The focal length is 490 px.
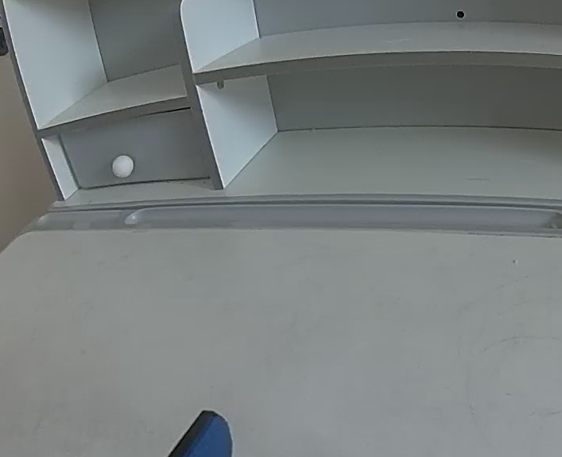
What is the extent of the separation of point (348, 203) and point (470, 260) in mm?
133

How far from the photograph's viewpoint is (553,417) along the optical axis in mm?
201

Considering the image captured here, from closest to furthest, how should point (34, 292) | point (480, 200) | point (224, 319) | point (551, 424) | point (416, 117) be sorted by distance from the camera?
point (551, 424)
point (224, 319)
point (480, 200)
point (34, 292)
point (416, 117)

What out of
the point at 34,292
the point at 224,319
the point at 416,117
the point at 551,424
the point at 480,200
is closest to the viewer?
the point at 551,424

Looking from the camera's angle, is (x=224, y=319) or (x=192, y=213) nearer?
(x=224, y=319)

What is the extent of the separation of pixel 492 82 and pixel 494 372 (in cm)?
35.4

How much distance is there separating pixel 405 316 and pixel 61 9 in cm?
58.6

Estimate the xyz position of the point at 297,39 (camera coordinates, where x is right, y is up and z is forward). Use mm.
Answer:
(8, 194, 480)

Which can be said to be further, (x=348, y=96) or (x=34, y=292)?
(x=348, y=96)

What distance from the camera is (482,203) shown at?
1.231ft

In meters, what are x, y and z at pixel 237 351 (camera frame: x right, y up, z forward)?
(-0.029, -0.076, 0.301)

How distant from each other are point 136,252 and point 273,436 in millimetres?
252

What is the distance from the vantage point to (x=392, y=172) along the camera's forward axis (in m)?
0.46

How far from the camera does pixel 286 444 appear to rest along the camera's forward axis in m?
0.23

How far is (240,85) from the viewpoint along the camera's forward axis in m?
0.52

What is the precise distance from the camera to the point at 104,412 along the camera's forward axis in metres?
0.28

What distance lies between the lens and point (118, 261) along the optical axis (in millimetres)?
434

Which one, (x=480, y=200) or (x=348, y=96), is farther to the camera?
(x=348, y=96)

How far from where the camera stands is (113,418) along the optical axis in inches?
10.99

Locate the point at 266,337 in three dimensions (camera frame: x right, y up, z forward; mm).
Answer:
(-10, -68, 305)

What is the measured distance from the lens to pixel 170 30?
586 millimetres

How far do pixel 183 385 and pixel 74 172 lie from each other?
42.1 centimetres

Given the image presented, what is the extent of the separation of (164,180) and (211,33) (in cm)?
17.5
